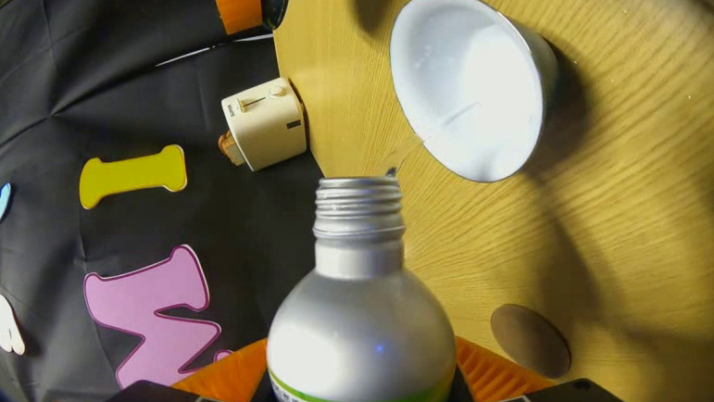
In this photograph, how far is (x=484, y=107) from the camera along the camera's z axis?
110 millimetres

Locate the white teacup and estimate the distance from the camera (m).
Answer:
(469,81), 0.111 m

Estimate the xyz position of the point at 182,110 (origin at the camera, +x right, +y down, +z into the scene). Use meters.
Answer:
(-0.470, -0.276, 0.665)

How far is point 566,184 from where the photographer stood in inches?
4.85

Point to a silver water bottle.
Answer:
[360, 345]

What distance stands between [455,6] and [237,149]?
59.3 centimetres

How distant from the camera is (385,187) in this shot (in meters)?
0.086

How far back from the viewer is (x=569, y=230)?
0.430 feet

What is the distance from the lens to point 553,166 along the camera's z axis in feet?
0.416

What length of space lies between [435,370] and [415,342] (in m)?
0.015

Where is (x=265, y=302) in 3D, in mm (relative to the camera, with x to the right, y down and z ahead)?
(-163, 204, 480)

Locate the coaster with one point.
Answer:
(529, 341)

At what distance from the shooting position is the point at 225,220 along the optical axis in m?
0.557

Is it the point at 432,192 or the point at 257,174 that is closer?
the point at 432,192

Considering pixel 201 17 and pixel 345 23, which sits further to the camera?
pixel 201 17

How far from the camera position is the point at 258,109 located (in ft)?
1.745

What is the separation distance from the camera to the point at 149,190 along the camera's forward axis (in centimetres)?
54.0

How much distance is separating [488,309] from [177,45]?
945 mm

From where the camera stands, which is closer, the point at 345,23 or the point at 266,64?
the point at 345,23

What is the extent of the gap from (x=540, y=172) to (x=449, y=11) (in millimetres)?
105
